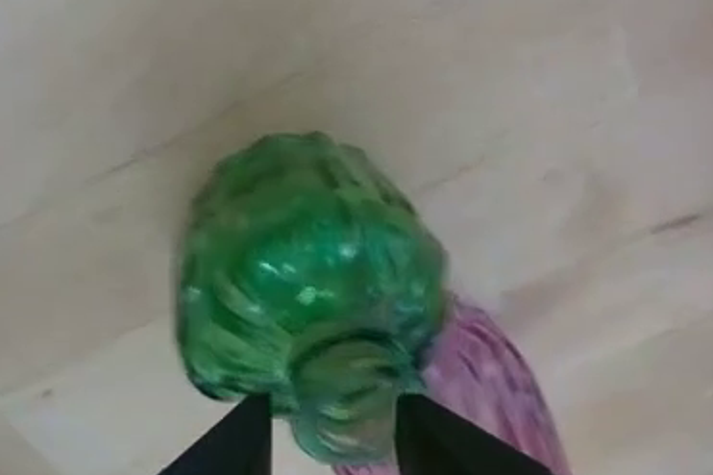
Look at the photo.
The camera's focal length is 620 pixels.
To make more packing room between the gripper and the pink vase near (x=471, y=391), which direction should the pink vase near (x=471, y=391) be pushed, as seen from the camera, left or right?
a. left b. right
b
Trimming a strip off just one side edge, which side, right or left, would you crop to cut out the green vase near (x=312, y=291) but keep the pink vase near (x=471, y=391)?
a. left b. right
a
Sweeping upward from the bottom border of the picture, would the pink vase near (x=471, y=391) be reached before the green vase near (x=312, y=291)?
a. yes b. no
a
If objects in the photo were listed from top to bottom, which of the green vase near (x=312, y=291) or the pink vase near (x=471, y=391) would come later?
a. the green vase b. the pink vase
b
